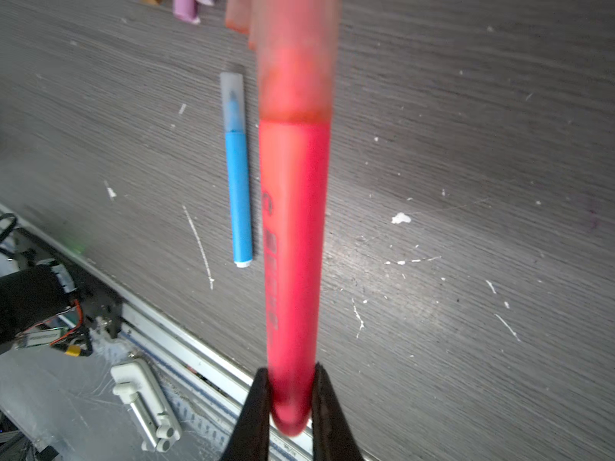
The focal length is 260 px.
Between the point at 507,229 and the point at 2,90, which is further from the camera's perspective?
the point at 2,90

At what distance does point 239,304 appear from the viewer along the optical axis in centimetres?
23.7

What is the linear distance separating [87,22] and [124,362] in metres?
0.339

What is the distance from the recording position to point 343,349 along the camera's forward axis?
0.212 m

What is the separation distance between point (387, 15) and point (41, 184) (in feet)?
1.319

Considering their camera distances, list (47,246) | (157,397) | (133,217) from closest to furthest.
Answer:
(133,217) < (157,397) < (47,246)

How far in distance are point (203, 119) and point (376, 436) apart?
0.286 m

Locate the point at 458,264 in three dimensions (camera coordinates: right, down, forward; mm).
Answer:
(93, 20, 167)

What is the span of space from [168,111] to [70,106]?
12.9 cm

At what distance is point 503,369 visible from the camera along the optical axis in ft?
0.573

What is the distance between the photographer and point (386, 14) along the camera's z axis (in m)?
0.146

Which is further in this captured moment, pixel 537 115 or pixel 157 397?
pixel 157 397

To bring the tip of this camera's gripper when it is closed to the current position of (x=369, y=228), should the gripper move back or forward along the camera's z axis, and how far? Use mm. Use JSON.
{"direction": "forward", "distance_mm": 86}

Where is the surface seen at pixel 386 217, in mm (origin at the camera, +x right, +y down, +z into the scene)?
(51, -8, 174)

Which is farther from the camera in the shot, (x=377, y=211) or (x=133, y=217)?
(x=133, y=217)

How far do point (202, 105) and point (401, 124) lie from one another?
14.7 centimetres

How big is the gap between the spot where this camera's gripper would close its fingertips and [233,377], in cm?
20.9

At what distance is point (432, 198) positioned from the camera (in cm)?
16.2

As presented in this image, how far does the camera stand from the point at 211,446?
0.304 metres

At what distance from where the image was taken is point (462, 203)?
0.158 meters

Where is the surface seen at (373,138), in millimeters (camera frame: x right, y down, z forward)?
(40, -53, 164)

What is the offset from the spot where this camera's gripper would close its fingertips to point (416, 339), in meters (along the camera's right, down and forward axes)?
(0.084, 0.022, 0.095)

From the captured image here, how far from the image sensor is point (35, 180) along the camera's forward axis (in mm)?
298

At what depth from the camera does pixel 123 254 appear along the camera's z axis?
0.277 m

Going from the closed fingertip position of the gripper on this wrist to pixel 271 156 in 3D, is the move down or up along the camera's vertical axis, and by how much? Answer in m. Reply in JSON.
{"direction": "up", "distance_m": 0.065}

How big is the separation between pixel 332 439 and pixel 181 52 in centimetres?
23.9

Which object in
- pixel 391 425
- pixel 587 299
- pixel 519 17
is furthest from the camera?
pixel 391 425
